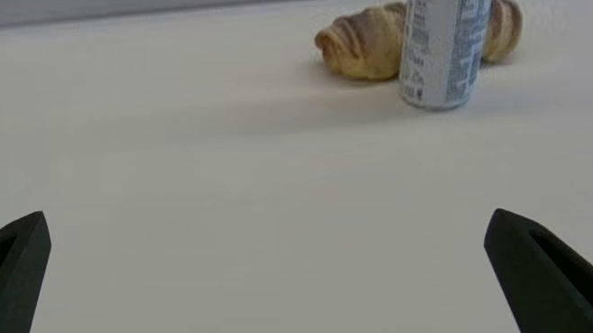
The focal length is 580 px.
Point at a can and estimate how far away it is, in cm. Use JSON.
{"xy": [449, 79], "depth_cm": 37.5}
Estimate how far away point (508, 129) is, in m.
0.367
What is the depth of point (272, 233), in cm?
31.0
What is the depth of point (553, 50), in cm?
44.4
